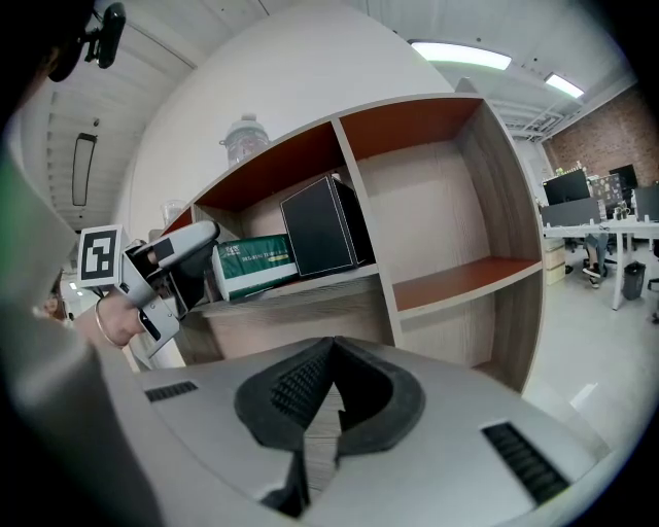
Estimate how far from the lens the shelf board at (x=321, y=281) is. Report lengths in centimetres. 19.4 cm
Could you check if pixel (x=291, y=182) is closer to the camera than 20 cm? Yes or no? no
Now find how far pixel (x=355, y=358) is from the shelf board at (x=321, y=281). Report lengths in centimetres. 12.1 cm
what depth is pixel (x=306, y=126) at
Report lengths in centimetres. 17.7 cm
